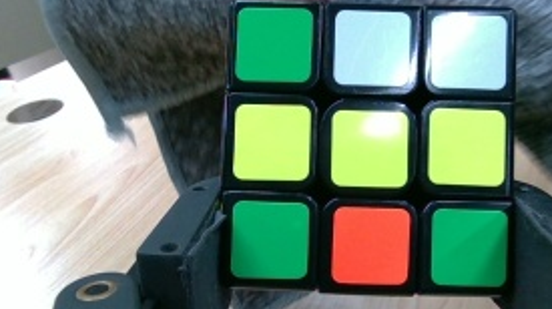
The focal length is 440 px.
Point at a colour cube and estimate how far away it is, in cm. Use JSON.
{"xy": [366, 169], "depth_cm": 8.8}
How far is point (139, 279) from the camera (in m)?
0.073
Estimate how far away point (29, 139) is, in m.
0.359
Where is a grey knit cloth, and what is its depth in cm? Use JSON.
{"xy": [133, 11], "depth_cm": 11.2}
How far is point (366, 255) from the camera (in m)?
0.086
